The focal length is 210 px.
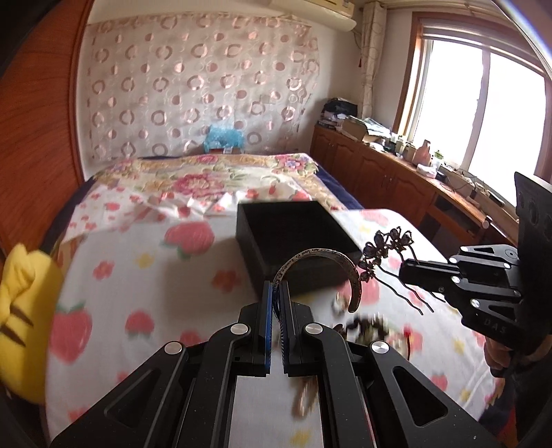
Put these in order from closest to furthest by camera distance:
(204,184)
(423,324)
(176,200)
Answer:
(423,324) < (176,200) < (204,184)

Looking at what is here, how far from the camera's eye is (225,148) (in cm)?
173.8

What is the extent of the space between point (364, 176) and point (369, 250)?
5.469ft

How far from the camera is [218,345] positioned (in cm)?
6.7

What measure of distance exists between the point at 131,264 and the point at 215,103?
6.329ft

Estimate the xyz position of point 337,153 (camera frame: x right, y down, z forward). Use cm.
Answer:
(59.4, -77.7, 187.6)

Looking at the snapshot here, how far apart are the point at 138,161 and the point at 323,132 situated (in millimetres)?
1762

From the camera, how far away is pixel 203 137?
1.812m

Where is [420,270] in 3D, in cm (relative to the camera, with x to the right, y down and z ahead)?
(11.1, 2.7, 13.4)

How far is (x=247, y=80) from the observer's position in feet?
5.193

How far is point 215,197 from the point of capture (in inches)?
36.85

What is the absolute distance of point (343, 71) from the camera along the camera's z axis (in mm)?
1748

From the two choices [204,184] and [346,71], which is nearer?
[204,184]

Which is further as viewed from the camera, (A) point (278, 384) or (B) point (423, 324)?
(B) point (423, 324)

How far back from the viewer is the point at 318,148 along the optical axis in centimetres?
214.2

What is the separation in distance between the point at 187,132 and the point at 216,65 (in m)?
0.702

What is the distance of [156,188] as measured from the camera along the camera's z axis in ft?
3.042

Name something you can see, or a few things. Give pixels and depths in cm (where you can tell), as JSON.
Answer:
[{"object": "open black box", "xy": [293, 237], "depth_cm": 31.6}, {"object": "silver open cuff bracelet", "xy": [352, 275]}, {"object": "yellow plush", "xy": [24, 320]}, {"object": "strawberry-print sheet", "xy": [138, 275], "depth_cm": 22.4}, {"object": "comb", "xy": [386, 252]}]
